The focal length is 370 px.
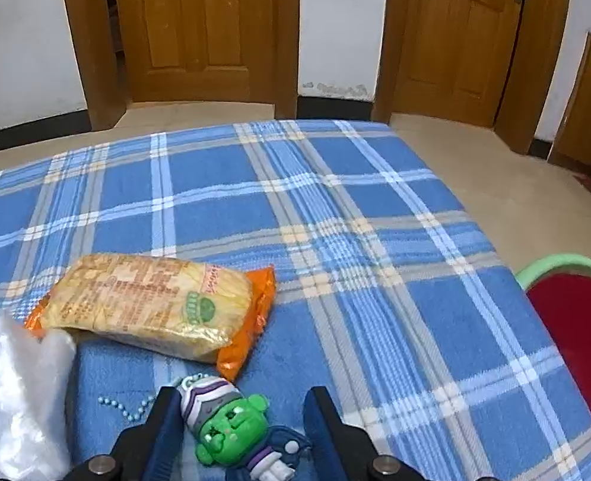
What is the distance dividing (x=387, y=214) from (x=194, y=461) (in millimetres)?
168

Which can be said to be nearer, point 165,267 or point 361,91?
point 165,267

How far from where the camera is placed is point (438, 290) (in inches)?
6.73

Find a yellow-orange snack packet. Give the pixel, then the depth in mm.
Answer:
(152, 302), 126 mm

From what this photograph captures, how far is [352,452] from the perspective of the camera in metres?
0.076

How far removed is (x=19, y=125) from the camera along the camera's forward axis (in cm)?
145.5

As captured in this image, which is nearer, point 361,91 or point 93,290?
point 93,290

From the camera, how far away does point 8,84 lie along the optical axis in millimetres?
1289

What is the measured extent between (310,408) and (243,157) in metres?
0.189

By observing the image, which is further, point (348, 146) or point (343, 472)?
point (348, 146)

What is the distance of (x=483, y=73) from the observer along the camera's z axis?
1.738 m

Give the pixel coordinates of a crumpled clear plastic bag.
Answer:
(27,397)

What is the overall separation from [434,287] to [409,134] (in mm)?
1676

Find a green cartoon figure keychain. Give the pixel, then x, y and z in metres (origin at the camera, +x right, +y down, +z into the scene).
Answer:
[235,433], at (-0.017, 0.056, 0.095)

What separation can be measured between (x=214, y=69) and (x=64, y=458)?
189.7 cm

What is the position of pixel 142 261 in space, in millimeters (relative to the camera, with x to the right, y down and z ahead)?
(-63, 8, 142)

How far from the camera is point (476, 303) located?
16.6 cm

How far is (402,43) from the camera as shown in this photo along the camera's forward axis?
143.7 centimetres

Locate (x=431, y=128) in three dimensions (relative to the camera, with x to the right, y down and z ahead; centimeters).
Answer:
(73.0, -61.2, 179.1)

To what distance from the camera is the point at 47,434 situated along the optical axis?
8.0cm
